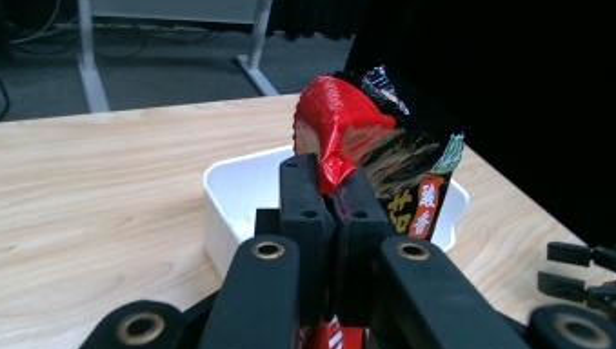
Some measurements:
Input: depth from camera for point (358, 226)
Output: Depth: 8.0 centimetres.
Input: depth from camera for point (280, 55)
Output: Depth: 226.7 centimetres.
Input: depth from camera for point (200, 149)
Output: Depth: 47.0 centimetres.
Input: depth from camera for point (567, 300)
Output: Depth: 43.2 centimetres.
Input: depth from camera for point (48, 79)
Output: Depth: 147.8 centimetres.
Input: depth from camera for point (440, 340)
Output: Depth: 5.4 centimetres.
